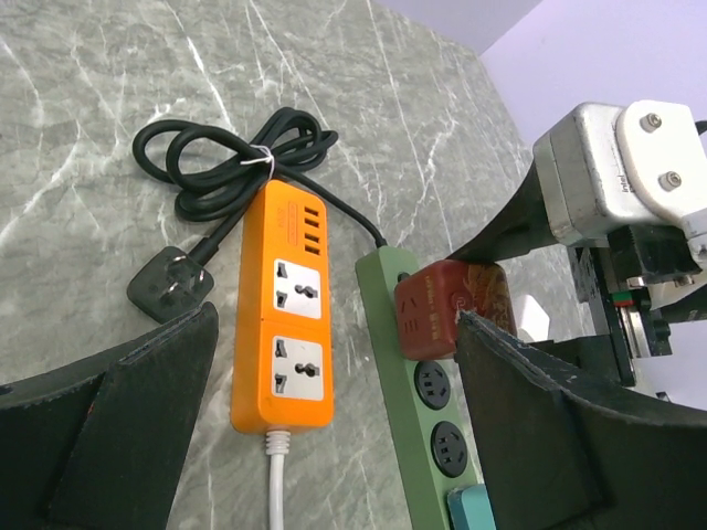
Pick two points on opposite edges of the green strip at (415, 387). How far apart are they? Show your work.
Actual size ≈ 5.0 cm
Edges: (383, 395), (448, 381)
Size in pixels = √((448 − 383)² + (395 − 381)²) = 66 px
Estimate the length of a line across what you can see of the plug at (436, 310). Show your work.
Actual size ≈ 7.4 cm
Edges: (397, 318), (508, 296)
Size in pixels = √((508 − 397)² + (318 − 296)²) = 113 px
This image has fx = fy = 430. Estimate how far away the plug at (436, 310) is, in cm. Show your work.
Depth = focal length × actual size / size in pixels = 430 × 7.4 / 113 = 28.2 cm
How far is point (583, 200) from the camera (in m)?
0.13
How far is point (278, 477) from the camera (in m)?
0.23
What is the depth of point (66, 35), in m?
0.27
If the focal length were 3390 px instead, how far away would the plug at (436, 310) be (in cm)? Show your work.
Depth = focal length × actual size / size in pixels = 3390 × 7.4 / 113 = 222.0 cm
